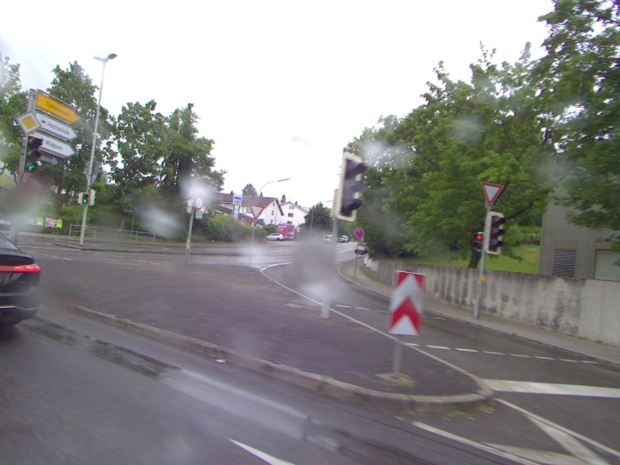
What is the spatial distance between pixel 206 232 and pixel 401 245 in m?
23.8

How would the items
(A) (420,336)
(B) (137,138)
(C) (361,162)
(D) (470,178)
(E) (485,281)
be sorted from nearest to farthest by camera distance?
(A) (420,336)
(C) (361,162)
(E) (485,281)
(D) (470,178)
(B) (137,138)

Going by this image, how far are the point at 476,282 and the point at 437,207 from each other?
13.2 feet

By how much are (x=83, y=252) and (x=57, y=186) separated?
73.4 ft

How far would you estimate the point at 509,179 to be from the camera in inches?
764

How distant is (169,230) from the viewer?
47.4 m

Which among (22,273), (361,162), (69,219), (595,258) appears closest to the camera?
(22,273)

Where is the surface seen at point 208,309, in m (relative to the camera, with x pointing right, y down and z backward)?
(-2.06, 1.51, -8.31)

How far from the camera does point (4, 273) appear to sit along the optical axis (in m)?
4.23

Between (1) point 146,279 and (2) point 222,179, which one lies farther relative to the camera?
(2) point 222,179

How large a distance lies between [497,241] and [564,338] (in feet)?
11.1

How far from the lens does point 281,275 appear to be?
2248 cm

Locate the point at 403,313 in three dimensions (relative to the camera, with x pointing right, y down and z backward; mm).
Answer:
(1117, 953, -5197)

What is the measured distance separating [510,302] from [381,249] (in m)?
32.1

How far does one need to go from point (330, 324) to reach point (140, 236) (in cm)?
3924

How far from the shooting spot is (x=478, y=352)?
29.1ft

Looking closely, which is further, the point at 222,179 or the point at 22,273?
the point at 222,179

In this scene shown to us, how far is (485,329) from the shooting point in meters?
13.3

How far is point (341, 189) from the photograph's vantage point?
874 centimetres

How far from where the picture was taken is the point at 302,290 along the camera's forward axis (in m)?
16.4

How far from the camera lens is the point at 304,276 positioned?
2440cm

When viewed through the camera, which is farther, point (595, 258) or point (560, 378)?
point (595, 258)

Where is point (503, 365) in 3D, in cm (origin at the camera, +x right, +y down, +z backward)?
(352, 236, -795)
